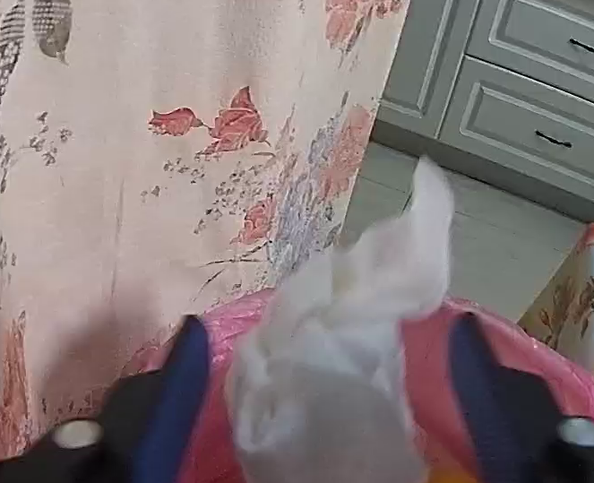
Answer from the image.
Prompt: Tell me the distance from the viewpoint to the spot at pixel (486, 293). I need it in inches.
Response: 54.7 in

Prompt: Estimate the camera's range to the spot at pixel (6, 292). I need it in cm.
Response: 18.6 cm

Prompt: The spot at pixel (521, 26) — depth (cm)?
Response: 149.2 cm

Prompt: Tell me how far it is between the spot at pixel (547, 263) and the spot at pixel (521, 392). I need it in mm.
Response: 1614 mm

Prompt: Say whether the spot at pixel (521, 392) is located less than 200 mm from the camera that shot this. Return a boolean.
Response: true

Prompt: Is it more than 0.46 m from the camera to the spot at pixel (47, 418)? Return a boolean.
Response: false

